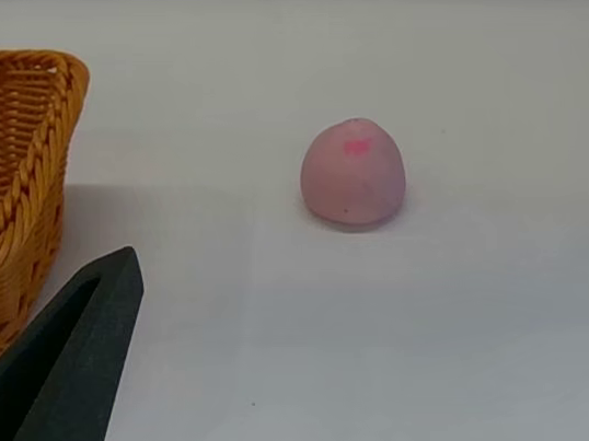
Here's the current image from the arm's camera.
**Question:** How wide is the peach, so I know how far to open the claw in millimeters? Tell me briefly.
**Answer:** 58 millimetres wide.

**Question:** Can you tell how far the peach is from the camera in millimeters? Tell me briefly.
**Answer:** Maybe 376 millimetres.

